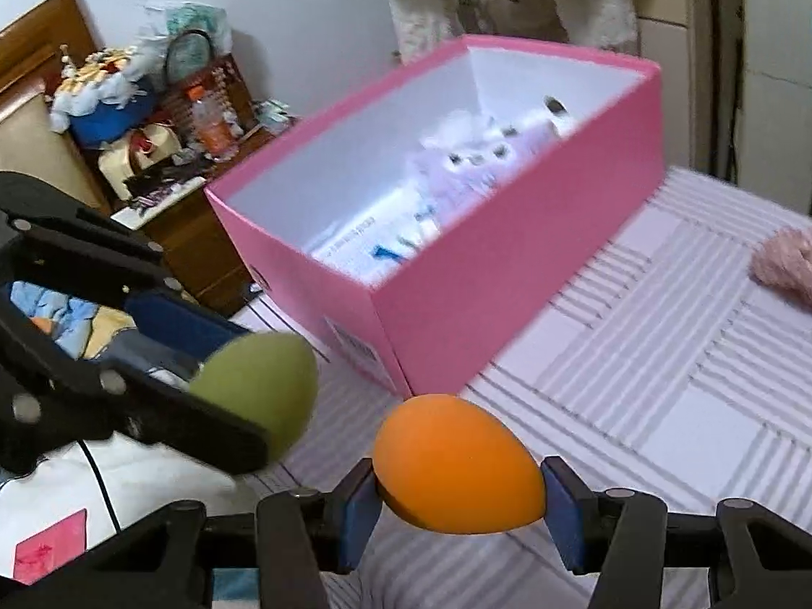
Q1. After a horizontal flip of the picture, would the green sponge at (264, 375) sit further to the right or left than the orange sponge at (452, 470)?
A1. Right

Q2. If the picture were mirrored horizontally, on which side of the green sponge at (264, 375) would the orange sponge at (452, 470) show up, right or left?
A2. Left

